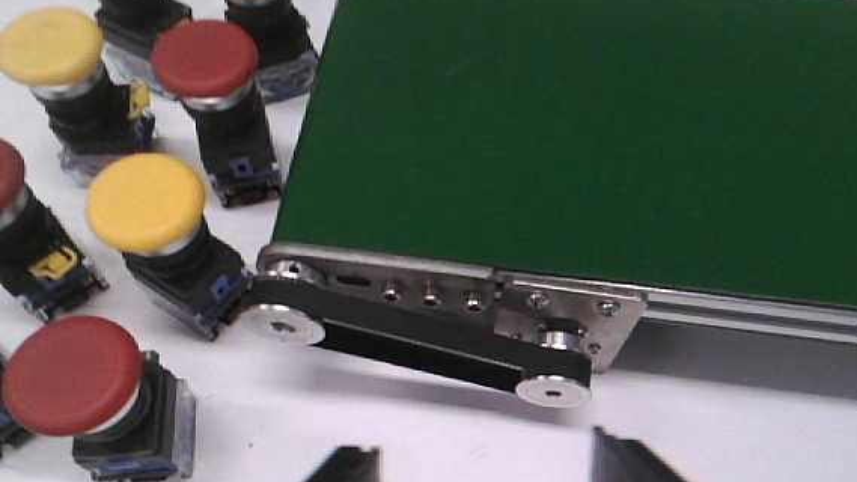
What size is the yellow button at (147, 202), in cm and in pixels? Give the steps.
True size ≈ 3.7 cm
Endpoints: (88, 202), (204, 202)
Size in pixels = 204 − 88 = 116 px
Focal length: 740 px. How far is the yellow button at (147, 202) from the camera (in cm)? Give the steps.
Distance = focal length × true size / size in pixels = 740 × 3.7 / 116 = 23.6 cm
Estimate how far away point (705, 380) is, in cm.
31.0
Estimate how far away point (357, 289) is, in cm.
25.7
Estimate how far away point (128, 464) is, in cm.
25.4
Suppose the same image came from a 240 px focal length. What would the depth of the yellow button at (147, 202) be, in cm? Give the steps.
Distance = focal length × true size / size in pixels = 240 × 3.7 / 116 = 7.7 cm
